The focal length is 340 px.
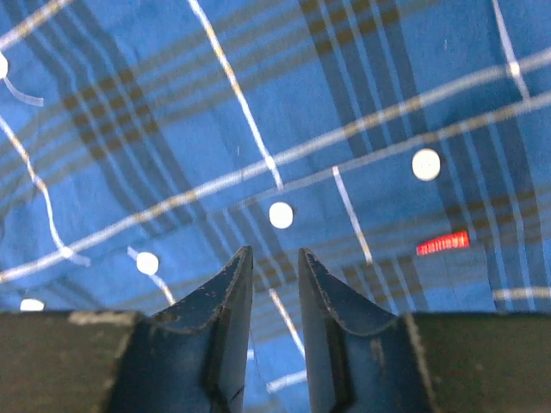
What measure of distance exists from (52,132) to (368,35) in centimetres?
16.6

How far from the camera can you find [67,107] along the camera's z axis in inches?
6.66

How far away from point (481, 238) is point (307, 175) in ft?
0.317

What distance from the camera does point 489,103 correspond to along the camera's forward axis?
0.155 meters

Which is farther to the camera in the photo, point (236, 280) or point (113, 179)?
point (113, 179)

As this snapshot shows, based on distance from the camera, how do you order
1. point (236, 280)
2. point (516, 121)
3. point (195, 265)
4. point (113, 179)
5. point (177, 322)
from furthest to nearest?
point (195, 265), point (113, 179), point (516, 121), point (236, 280), point (177, 322)

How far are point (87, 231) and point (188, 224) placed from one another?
0.193 ft

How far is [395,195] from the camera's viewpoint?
172 mm

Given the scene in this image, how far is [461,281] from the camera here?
0.189 m

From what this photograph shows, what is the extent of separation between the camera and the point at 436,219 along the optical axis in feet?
0.561

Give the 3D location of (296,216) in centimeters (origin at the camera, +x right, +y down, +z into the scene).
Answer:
(1.0, 0.3, 18.5)

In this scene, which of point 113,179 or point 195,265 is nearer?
point 113,179

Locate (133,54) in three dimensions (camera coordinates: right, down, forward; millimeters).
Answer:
(-69, -74, 159)

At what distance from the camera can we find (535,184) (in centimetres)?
15.5

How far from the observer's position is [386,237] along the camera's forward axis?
0.183 meters

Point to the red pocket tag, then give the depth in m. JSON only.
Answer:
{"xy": [442, 243], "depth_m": 0.178}

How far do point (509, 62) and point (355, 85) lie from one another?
0.067 meters

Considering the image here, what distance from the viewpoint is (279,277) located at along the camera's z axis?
0.201 meters
